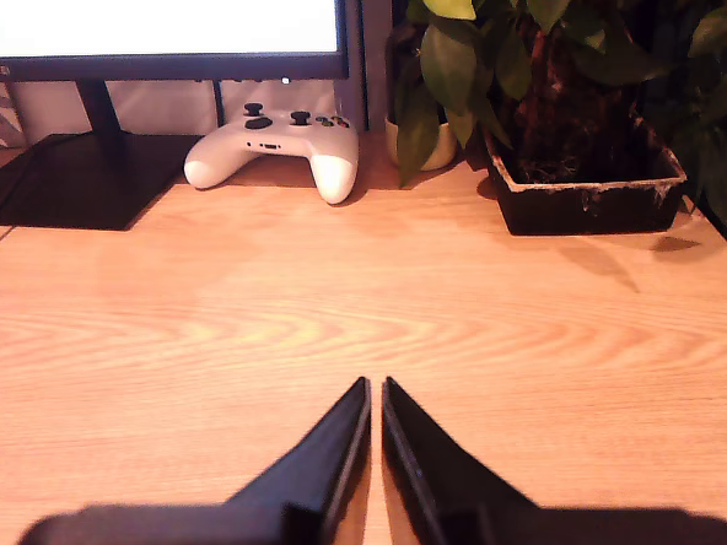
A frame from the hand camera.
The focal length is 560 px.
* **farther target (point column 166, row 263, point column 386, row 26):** point column 386, row 26
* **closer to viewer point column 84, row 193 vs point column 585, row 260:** point column 585, row 260
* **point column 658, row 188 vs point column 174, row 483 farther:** point column 658, row 188
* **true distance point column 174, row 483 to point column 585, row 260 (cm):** 28
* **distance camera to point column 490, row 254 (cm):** 39
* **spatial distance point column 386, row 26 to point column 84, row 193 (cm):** 31
